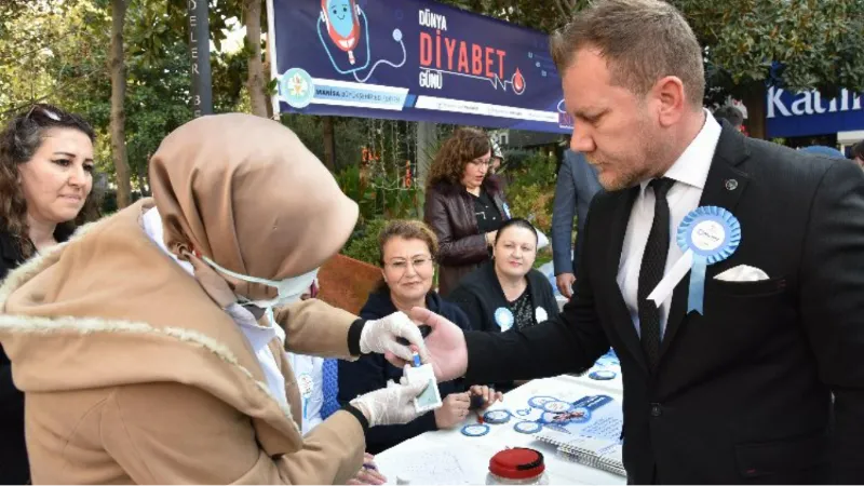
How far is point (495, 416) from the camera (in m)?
2.350
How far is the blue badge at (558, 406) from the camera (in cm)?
241.2
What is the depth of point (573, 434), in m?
2.102
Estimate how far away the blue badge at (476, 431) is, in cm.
223.2
